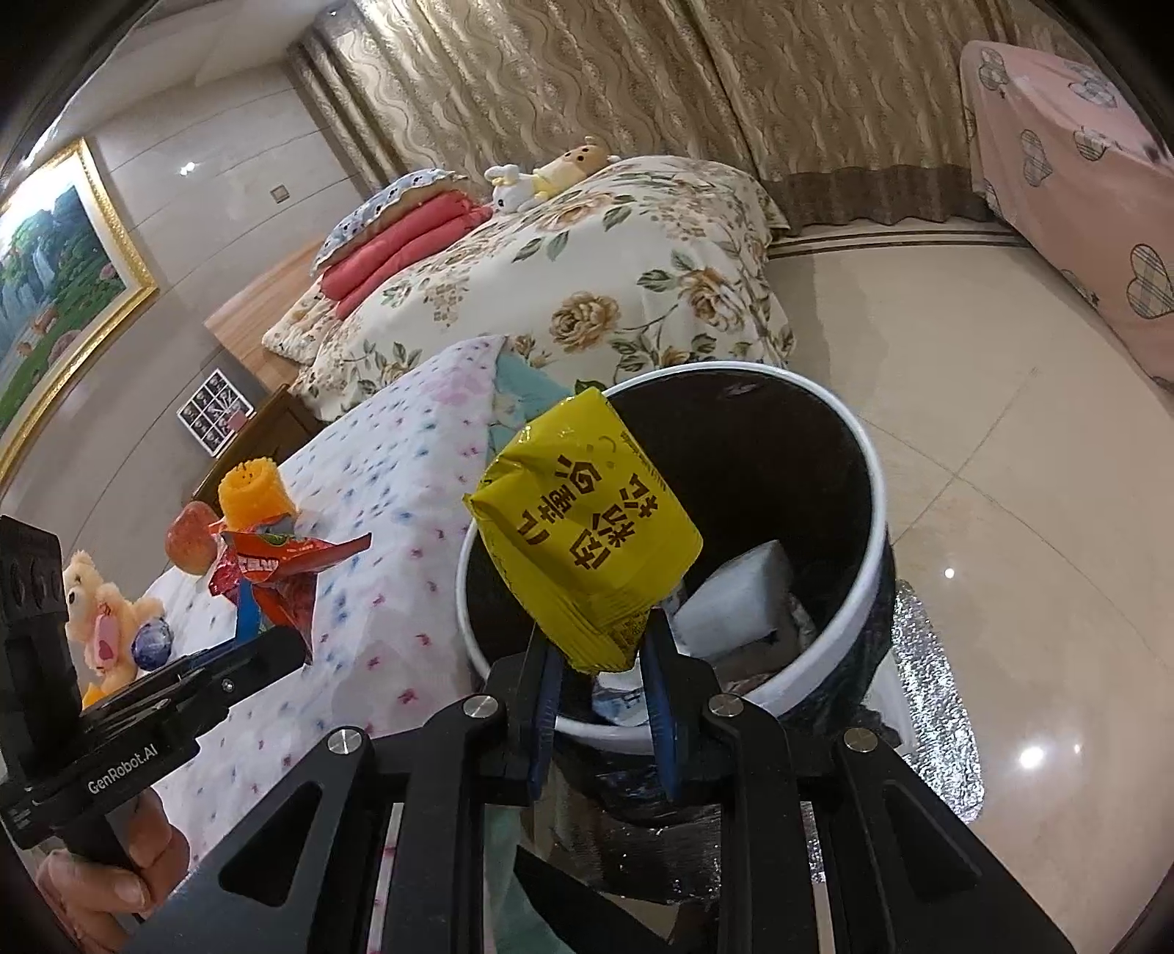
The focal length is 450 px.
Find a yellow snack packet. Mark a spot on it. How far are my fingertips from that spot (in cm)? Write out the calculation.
Where the fingertips would meet: pixel (600, 628), depth ≈ 12.9 cm
Yellow snack packet: pixel (588, 522), depth ≈ 9.2 cm
Forward = object depth - fingertip depth = 9.2 - 12.9 = -3.7 cm
Right of the fingertips ≈ -0.3 cm
Down from the fingertips ≈ -3.3 cm
Straight-line distance = sqrt(forward^2 + right^2 + down^2) = sqrt((-3.7)^2 + (-0.3)^2 + (-3.3)^2) = 5.0 cm
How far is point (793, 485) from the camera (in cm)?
23.8
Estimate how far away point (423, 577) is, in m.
0.211
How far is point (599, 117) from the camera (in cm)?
132.7
